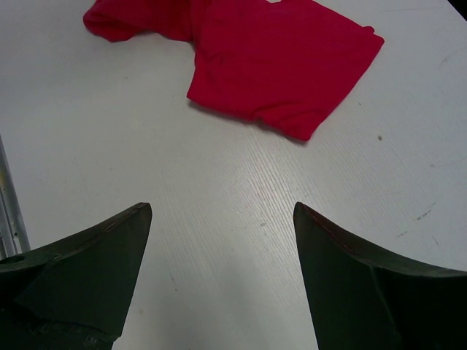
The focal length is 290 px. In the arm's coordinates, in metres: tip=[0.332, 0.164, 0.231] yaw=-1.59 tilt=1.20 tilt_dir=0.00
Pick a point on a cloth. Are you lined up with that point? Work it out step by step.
Cloth: pixel (278, 65)
Where the gripper would land, going straight down: (235, 245)
Error right in the picture: about 0.058 m
Error up in the picture: about 0.244 m
Picture right, in the arm's axes = (cos(yaw), sin(yaw)) = (cos(-1.59), sin(-1.59)) = (-0.019, -1.000)
Picture up, in the arm's axes = (-sin(yaw), cos(yaw)) = (1.000, -0.019)
Move = error right * picture right + error up * picture up = 0.058 * (-0.019, -1.000) + 0.244 * (1.000, -0.019) = (0.243, -0.063) m
Goal = tip + move = (0.332, 0.164) + (0.243, -0.063) = (0.575, 0.101) m
Distance to move = sqrt(0.243^2 + (-0.063)^2) = 0.251 m
Lined up (within 0.02 m)? 0.251 >= 0.02, so no
